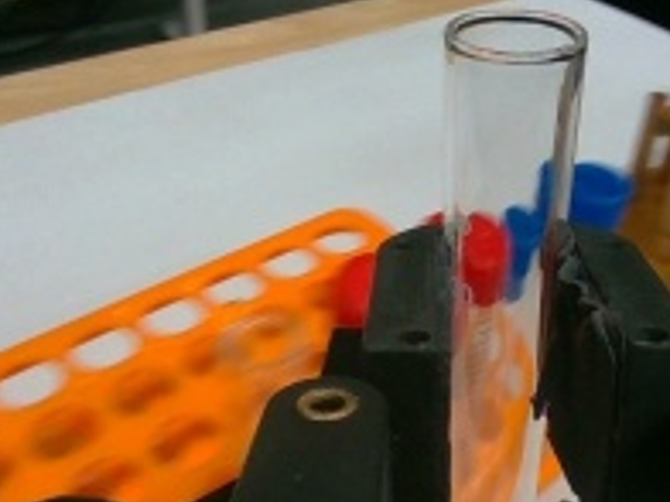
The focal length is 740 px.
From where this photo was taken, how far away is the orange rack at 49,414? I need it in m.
Maybe 0.209 metres.
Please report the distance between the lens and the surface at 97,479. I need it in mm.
195 millimetres from the camera.
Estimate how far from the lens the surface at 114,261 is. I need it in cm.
I'd estimate 33.6 centimetres.
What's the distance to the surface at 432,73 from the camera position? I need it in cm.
Roughly 50.2 centimetres.
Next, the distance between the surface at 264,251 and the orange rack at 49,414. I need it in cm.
9.0 centimetres or so.
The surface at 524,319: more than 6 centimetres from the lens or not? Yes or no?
Yes.
